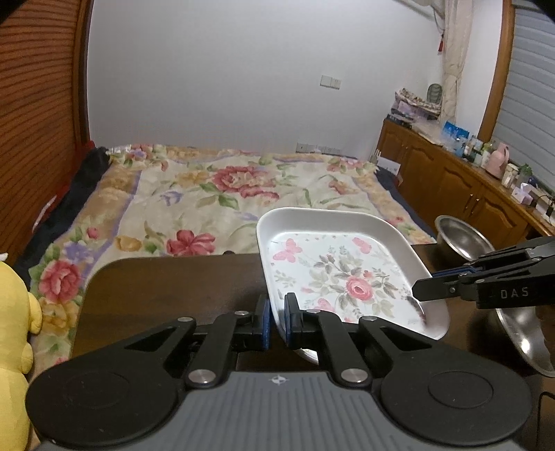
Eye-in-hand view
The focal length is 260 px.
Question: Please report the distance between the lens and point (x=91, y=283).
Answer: Around 0.219 m.

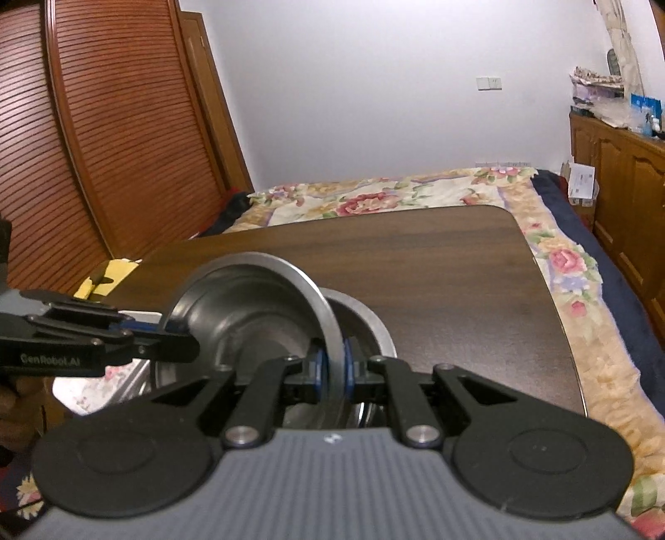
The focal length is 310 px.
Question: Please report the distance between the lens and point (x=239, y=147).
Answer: Around 2.323 m.

